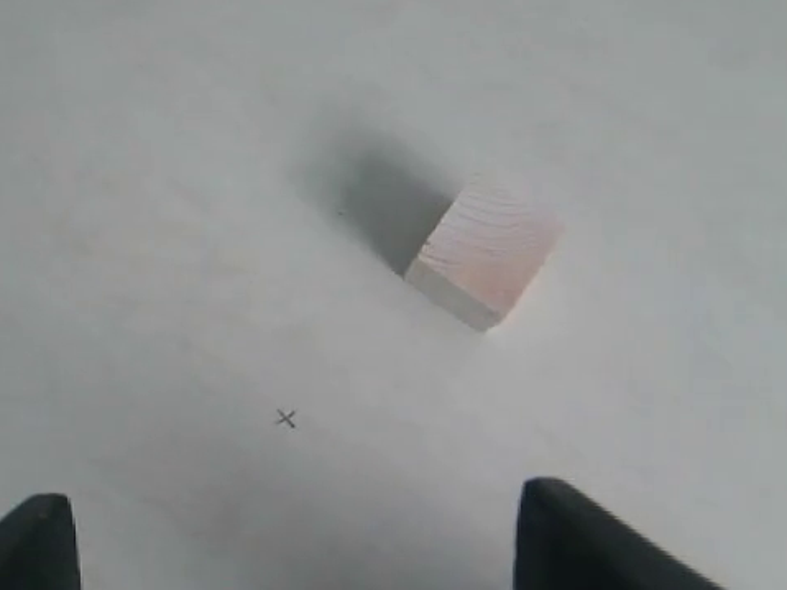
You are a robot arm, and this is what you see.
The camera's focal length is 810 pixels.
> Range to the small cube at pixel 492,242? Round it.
about 11 in
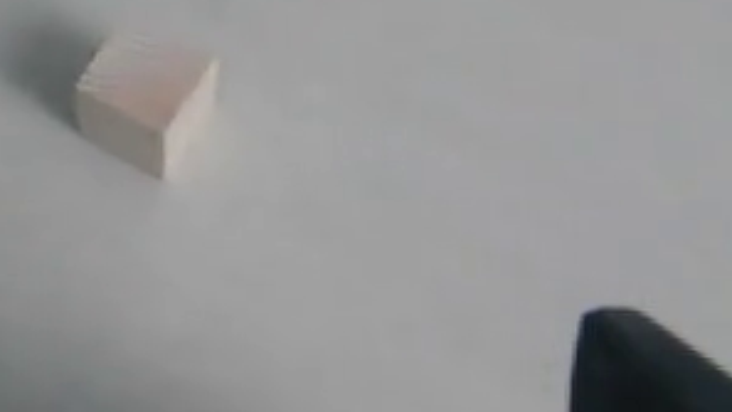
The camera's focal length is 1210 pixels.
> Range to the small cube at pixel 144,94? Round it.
about 17 in
